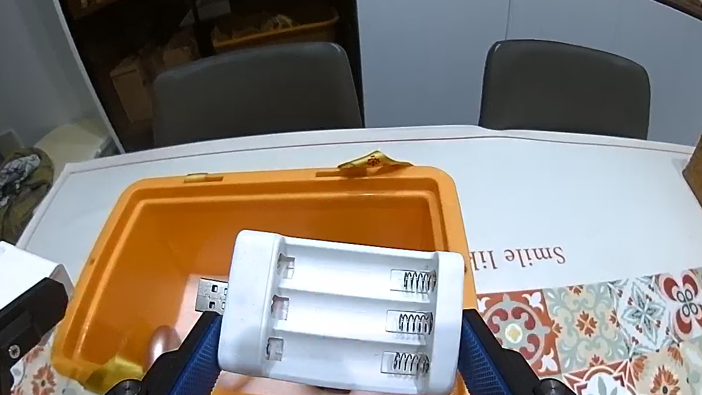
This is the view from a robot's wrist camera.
The depth at the white USB battery charger at [343, 311] is 11.1 cm.
The depth at the patterned tile runner at [628, 328] is 30.2 cm.
The depth at the orange box at [275, 199] is 29.6 cm.
The estimated width of the white USB battery charger at [343, 311] is 4.7 cm.
